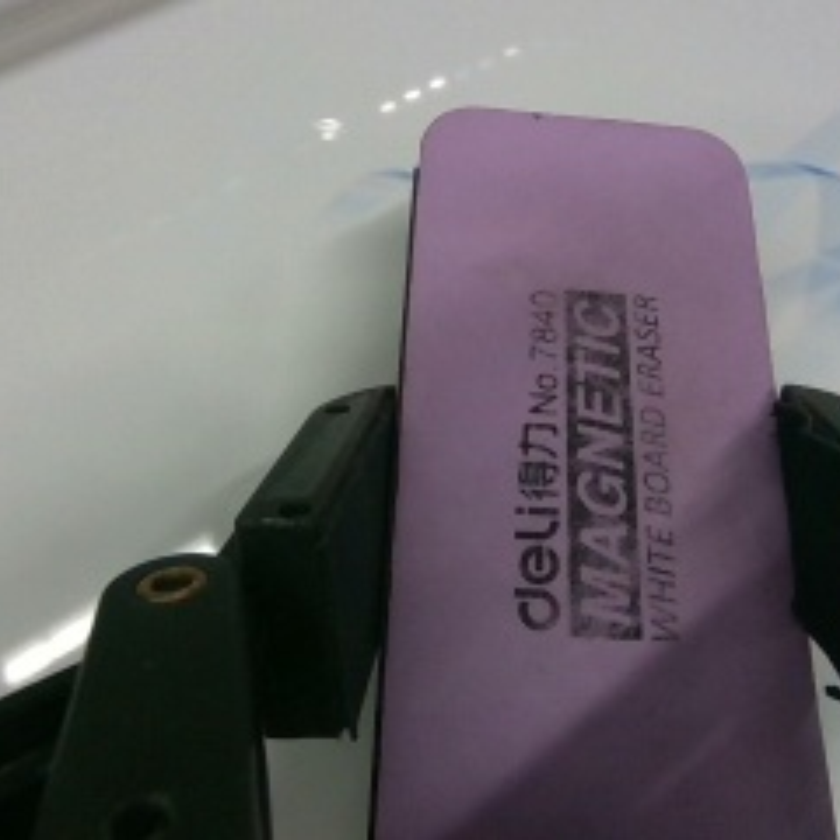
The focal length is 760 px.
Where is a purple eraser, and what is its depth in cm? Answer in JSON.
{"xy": [600, 712], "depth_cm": 7.7}
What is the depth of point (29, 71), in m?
0.157
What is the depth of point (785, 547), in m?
0.086
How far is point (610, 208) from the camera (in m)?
0.100
